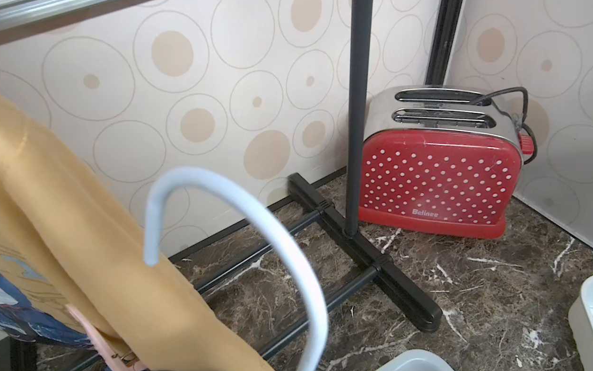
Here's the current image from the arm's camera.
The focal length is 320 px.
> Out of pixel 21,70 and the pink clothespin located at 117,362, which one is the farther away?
pixel 21,70
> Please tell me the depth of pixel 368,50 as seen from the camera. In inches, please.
14.2
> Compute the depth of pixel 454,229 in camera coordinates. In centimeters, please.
56.4
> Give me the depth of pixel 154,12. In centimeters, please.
43.6
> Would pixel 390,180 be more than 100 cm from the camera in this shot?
No
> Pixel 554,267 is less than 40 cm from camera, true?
No
